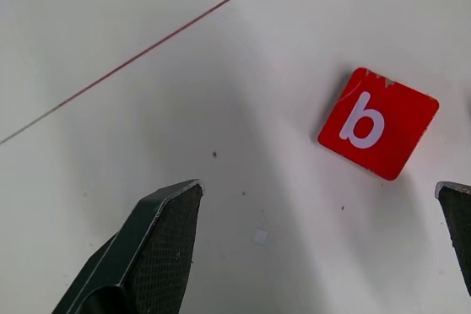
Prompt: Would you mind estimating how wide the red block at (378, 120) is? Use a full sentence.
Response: The width of the red block at (378, 120) is 1.2 in.

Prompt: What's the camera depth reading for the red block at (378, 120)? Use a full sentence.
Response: By my estimate, the red block at (378, 120) is 4.7 in from the camera.

